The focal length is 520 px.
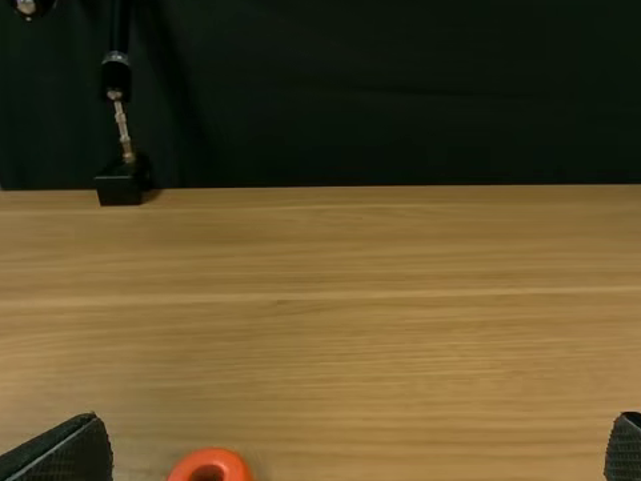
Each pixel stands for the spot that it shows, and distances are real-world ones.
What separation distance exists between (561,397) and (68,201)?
1.794 feet

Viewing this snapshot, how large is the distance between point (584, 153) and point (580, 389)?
45.0cm

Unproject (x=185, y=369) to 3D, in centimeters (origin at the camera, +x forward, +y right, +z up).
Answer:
(35.2, -9.0, -8.7)

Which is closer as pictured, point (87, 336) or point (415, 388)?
point (415, 388)

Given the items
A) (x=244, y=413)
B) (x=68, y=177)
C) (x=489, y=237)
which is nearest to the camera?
(x=244, y=413)

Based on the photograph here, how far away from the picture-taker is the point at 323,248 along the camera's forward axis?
49.3cm

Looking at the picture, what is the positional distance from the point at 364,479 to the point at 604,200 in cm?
46.5

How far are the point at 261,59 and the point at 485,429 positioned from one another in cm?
52.6

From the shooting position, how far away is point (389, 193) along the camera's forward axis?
60.6cm

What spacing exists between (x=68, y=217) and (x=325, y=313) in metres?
0.331

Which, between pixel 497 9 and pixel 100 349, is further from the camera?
pixel 497 9

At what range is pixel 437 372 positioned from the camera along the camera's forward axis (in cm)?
33.8

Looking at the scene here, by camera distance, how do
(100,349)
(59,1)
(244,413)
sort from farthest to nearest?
1. (59,1)
2. (100,349)
3. (244,413)

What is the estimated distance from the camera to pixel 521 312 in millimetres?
393

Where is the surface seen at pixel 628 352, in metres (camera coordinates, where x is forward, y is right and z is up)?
(0.347, 0.217, -0.079)

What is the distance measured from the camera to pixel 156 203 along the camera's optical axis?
598 mm

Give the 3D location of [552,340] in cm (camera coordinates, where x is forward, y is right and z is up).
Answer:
(36.2, 16.8, -7.2)

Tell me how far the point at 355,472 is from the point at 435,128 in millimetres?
502

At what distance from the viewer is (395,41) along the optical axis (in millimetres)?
636

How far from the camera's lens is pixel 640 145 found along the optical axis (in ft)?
2.161

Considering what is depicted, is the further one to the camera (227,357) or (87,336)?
(87,336)

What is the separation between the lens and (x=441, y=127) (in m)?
0.673

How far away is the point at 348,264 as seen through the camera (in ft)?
1.530
